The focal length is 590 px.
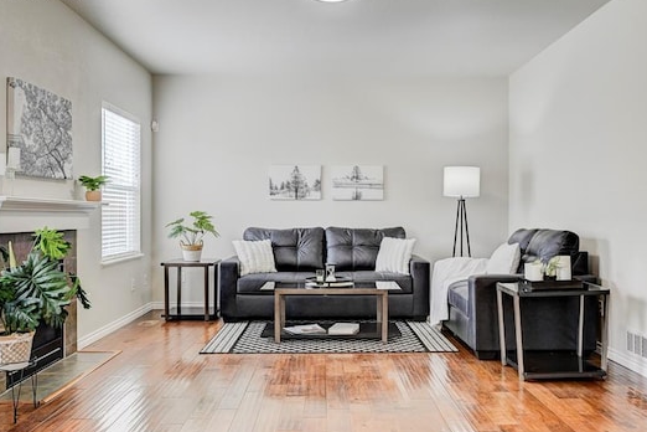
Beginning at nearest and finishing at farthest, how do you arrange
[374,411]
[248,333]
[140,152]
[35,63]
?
[374,411] < [35,63] < [248,333] < [140,152]

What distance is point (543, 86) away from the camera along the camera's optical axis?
229 inches

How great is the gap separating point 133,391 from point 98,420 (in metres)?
0.52

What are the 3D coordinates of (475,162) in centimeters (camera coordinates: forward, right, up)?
(689, 177, 63)

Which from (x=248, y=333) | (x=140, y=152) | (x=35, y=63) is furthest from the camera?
(x=140, y=152)

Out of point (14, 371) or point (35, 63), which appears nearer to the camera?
point (14, 371)

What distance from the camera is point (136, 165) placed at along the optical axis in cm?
631

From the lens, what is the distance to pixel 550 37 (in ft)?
17.5

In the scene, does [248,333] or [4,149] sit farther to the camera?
[248,333]

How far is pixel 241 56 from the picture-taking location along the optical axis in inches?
232

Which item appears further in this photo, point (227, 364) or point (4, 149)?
point (227, 364)

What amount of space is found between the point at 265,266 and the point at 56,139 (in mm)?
2494

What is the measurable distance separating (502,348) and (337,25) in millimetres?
2878

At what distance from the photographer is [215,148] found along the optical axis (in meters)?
6.81

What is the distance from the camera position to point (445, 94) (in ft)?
22.6

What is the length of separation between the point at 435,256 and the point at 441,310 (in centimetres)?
164

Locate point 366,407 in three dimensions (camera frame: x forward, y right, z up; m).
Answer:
(3.30, 0.24, -1.07)

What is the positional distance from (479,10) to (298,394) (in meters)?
3.17

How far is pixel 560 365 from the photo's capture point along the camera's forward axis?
3993 millimetres

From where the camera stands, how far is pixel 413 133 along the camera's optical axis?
22.6 feet

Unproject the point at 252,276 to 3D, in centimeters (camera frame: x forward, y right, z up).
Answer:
(586, -71, -60)

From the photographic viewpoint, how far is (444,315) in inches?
207

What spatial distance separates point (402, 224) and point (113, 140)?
3.28 metres
